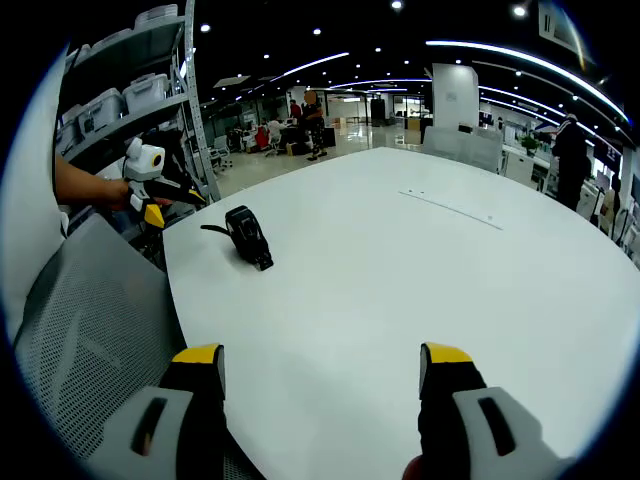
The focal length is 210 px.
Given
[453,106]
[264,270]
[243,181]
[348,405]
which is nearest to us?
[348,405]

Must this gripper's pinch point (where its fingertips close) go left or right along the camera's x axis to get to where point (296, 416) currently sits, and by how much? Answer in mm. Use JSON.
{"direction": "left", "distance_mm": 30}

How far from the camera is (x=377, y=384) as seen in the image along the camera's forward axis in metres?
0.172

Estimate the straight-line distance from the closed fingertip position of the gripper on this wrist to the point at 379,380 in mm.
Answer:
100

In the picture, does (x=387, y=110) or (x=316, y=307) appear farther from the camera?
(x=387, y=110)

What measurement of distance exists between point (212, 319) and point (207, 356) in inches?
7.58

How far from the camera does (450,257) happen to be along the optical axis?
1.011 feet

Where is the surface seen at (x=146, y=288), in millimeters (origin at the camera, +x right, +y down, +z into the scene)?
(-296, 68, 256)

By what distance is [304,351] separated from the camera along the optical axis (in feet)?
0.697

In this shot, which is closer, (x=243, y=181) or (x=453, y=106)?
(x=243, y=181)

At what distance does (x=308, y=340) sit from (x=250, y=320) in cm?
8.3

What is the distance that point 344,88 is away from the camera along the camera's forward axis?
5.123 metres

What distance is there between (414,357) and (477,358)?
8.0cm

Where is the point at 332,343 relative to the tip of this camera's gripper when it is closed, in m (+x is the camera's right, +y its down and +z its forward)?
(0.005, 0.045, 0.093)

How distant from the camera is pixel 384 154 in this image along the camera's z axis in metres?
0.928

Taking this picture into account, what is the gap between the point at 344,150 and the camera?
3932 millimetres

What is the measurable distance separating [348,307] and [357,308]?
0.45 inches

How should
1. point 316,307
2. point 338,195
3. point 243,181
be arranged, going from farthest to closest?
point 243,181, point 338,195, point 316,307

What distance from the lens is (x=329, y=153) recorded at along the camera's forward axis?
154.49 inches

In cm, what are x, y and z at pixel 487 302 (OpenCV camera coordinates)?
(22.8, 7.7, 22.4)

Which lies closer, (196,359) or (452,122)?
(196,359)

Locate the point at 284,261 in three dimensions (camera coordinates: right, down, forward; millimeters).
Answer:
(-66, 23, 344)

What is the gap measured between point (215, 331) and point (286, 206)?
35.6cm

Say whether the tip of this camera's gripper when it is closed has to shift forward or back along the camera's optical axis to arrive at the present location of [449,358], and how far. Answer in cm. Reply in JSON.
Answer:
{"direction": "back", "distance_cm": 3.9}

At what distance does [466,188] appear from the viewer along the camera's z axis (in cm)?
54.2

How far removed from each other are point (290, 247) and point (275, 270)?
0.061 meters

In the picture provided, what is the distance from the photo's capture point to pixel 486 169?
793mm
